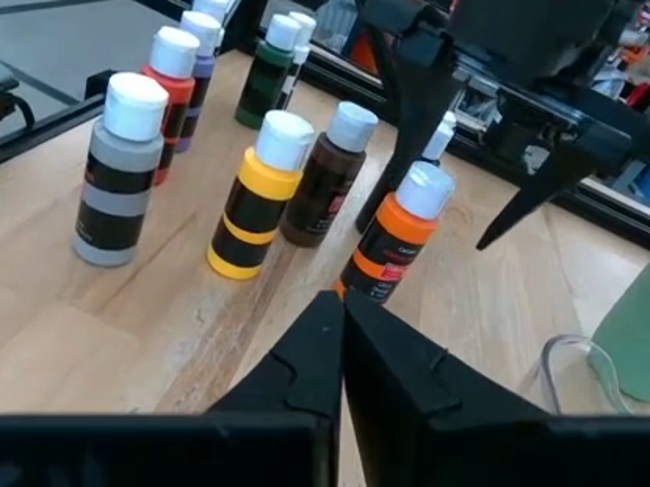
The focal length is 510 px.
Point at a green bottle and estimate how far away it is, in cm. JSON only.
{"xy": [274, 50], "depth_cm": 43.9}
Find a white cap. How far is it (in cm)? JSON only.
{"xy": [284, 140], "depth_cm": 25.5}
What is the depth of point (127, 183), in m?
0.242
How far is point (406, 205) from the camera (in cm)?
27.8
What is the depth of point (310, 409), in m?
0.058
